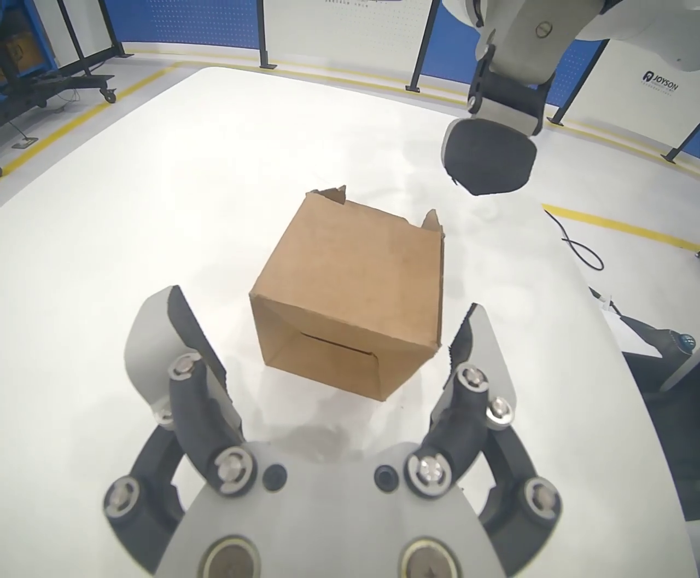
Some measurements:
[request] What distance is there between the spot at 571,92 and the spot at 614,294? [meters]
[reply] 2.524 m
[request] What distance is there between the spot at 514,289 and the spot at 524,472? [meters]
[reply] 0.222 m
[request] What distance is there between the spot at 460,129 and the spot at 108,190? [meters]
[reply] 0.317 m
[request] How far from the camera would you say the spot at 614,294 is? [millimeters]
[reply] 1139 mm
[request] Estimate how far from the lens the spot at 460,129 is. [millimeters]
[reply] 150 mm
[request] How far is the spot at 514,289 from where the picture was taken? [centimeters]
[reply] 24.5 cm
